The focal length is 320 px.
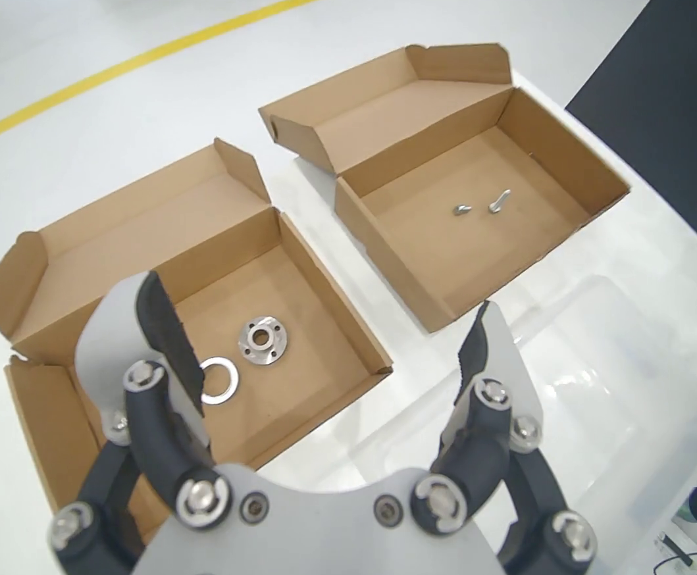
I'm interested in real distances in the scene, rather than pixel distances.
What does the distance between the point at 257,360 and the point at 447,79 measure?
1.818 ft

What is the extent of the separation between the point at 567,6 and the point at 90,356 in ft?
10.217

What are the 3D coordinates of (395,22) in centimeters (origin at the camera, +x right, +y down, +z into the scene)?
(26.8, -150.1, 174.6)

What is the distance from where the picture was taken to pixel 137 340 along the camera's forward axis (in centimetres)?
7.8

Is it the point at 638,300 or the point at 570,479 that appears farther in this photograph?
the point at 638,300

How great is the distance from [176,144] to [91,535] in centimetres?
158.6

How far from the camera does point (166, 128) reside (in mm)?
1329

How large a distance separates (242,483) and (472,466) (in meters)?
0.050

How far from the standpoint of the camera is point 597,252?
1.489 feet

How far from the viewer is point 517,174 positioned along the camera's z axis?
0.484m

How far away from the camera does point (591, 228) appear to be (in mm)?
467

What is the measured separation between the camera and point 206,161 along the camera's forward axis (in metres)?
0.506

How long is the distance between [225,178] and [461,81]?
0.415 metres

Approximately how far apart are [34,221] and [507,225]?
1.648m

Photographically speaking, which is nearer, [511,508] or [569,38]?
[511,508]

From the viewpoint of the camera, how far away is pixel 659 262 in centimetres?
45.9

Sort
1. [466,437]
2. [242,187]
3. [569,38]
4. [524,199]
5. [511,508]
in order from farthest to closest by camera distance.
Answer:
1. [569,38]
2. [524,199]
3. [242,187]
4. [511,508]
5. [466,437]

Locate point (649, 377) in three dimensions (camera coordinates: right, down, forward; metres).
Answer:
(0.375, 0.112, 0.396)

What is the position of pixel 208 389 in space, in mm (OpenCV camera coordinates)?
(-156, 114, 336)

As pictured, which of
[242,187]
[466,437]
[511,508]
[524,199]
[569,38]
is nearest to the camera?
[466,437]

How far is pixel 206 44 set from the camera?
5.080 ft

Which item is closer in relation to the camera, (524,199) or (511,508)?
(511,508)

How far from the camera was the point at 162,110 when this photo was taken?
1.366m
